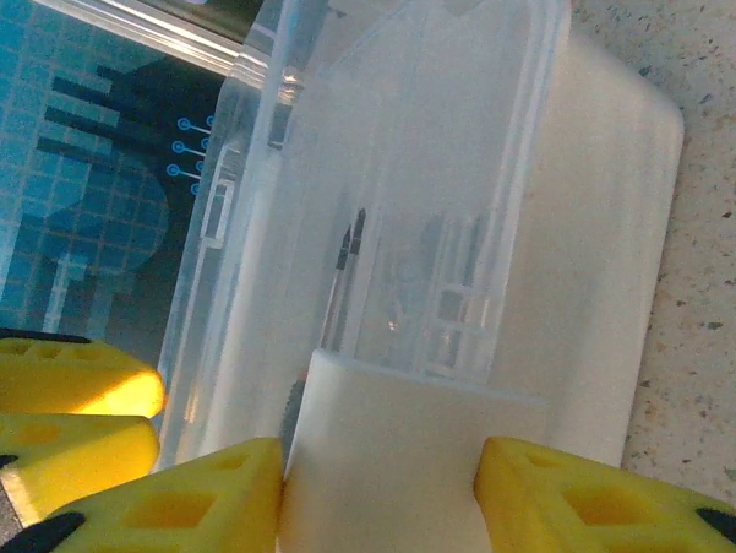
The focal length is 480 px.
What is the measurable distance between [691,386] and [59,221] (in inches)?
29.77

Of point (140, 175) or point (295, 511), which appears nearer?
point (295, 511)

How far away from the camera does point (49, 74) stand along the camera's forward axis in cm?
66.4

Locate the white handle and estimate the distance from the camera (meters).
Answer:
[408,456], 0.083 meters

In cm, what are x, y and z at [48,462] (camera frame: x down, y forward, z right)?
(4.6, 11.8, -7.9)

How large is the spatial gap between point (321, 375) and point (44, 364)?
0.420ft

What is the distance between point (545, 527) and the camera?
61 millimetres

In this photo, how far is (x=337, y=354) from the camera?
0.091 metres

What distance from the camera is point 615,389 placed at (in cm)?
13.9

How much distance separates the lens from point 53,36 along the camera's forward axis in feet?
2.181

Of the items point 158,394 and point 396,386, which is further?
point 158,394

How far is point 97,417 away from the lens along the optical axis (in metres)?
0.139

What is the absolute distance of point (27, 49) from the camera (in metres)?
0.653

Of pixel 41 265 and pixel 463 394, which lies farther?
pixel 41 265

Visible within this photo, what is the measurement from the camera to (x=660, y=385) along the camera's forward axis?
0.457 ft

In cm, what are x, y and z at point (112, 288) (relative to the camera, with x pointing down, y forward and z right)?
(1.8, 69.9, -37.1)

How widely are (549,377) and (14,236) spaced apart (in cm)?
74.3

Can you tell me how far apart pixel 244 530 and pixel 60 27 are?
0.818m
